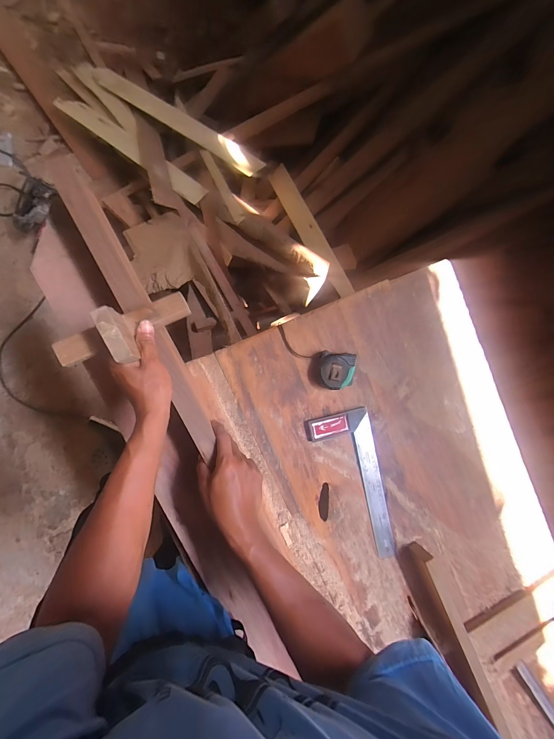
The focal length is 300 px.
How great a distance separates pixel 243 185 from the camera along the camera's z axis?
1.187 metres

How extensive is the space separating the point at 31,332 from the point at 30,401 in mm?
270

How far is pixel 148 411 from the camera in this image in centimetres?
38.9

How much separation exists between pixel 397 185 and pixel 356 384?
31.75 inches

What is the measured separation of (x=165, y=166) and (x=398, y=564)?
1.330m

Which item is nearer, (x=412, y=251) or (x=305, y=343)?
(x=305, y=343)

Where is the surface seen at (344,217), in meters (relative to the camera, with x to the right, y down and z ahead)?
(0.231, -0.523, 1.047)

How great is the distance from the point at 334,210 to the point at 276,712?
1.157m

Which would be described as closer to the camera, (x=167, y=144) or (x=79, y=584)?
(x=79, y=584)

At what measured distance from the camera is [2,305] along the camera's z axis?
44.35 inches

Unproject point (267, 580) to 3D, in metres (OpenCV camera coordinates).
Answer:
(-0.012, 0.270, 0.390)

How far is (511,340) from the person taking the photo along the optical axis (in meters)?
1.621

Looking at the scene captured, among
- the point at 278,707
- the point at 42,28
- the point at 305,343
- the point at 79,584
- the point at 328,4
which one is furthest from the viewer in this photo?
the point at 42,28

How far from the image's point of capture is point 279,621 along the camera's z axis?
0.384m

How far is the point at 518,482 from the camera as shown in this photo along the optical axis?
691 mm

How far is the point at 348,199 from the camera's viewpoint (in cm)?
102.5

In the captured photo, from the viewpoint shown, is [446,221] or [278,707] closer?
[278,707]

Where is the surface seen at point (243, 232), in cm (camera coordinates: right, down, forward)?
(-11.1, -45.9, 102.1)

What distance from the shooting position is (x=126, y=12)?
1.134 metres

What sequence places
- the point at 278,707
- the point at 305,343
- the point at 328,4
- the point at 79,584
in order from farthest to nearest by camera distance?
the point at 328,4 → the point at 305,343 → the point at 79,584 → the point at 278,707

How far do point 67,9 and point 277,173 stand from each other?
1.033 meters

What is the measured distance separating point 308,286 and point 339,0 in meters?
0.731

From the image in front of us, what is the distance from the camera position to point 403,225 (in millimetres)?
1045
